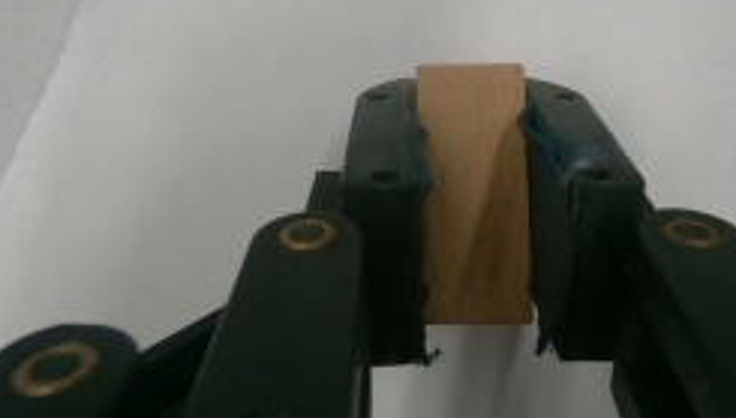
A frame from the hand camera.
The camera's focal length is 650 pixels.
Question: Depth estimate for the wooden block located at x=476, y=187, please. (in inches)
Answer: 3.8 in

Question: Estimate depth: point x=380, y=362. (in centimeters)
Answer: 8.6 cm

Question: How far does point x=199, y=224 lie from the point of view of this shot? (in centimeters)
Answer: 11.5 cm

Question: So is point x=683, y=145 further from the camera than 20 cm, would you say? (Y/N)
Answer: N

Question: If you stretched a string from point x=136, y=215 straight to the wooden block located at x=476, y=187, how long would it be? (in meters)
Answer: 0.059 m

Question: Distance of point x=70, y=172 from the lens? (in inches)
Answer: 4.7 in

